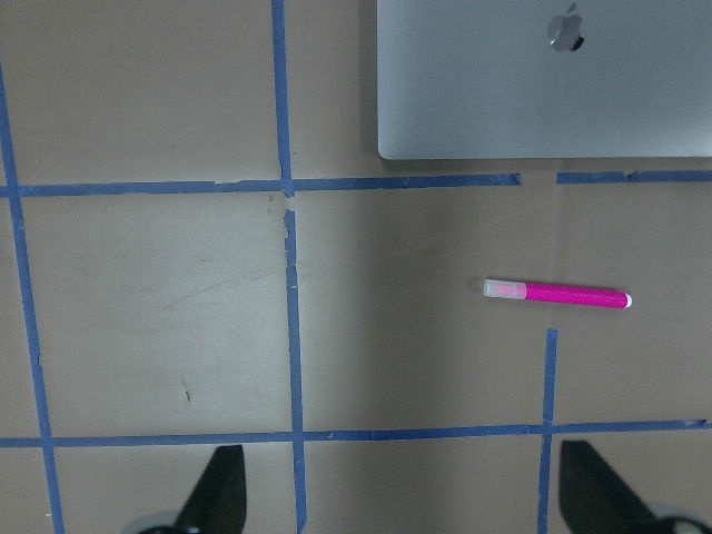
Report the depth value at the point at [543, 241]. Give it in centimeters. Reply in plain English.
Approximately 46.3 cm.
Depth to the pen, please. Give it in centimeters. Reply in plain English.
46.2 cm.
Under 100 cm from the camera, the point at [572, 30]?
Yes.
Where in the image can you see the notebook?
[545, 79]
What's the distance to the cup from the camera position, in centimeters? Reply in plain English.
This photo doesn't show any cup.
